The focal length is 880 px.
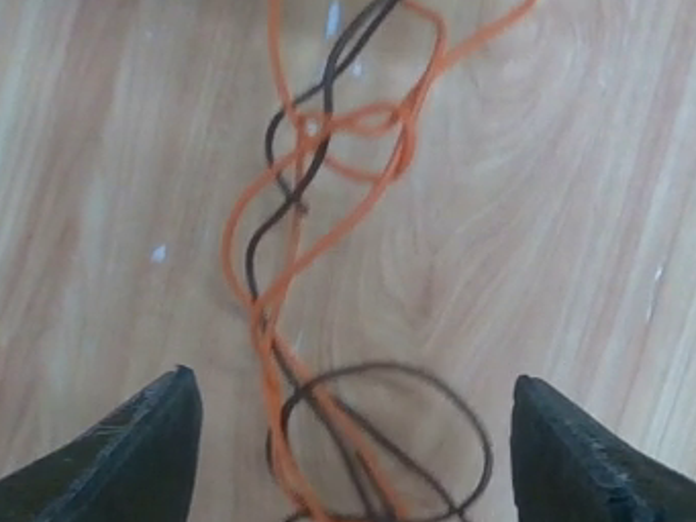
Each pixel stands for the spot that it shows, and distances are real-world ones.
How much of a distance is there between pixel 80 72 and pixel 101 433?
128 mm

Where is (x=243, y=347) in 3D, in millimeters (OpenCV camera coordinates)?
(-25, 21, 215)

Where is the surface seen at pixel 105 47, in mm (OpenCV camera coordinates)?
(-59, -52, 216)

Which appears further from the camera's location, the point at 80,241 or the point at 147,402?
the point at 80,241

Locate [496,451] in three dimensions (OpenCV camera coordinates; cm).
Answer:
(3.6, 4.7, 21.4)

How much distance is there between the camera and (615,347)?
8.42 inches

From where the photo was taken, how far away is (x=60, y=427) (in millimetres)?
215

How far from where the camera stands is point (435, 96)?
21.5 cm

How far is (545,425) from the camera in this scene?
0.119m

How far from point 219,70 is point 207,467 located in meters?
0.097

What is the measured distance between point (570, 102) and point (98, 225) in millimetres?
118

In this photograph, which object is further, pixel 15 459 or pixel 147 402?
pixel 15 459

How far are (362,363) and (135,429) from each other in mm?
108

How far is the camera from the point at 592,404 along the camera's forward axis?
8.41 inches

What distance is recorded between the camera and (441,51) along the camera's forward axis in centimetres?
21.6

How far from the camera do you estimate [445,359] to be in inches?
8.43

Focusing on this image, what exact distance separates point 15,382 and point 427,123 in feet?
0.389

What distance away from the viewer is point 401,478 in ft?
0.701

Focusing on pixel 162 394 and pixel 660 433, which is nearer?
pixel 162 394

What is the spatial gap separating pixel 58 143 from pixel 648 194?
0.472 ft

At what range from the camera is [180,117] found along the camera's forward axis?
216 millimetres
